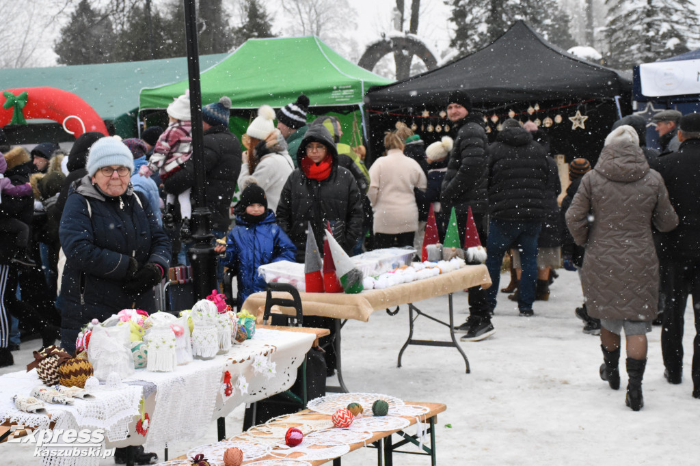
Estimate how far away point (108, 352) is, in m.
2.936
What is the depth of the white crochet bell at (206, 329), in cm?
332.6
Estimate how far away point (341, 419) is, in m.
3.377
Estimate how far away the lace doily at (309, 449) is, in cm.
305.9
